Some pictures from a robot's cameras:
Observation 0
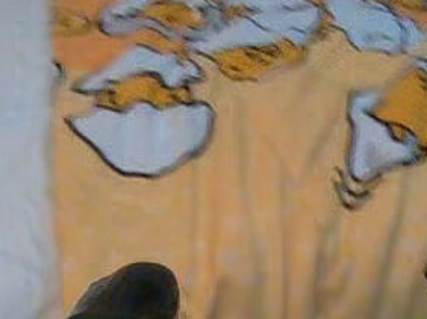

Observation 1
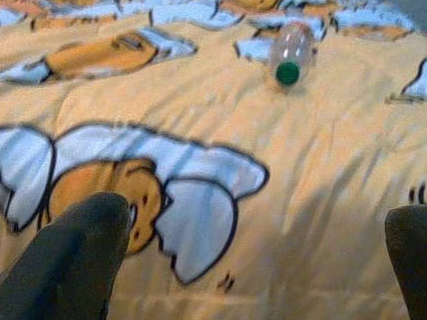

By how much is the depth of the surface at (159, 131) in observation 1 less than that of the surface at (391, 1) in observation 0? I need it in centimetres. 51.4 centimetres.
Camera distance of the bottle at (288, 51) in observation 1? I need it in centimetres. ~51.8 centimetres.
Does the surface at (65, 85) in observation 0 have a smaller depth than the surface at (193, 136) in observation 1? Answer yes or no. No.
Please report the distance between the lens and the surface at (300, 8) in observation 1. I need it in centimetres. ~84.9 centimetres.
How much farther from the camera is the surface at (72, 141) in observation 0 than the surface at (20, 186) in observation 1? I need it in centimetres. 9.6 centimetres.
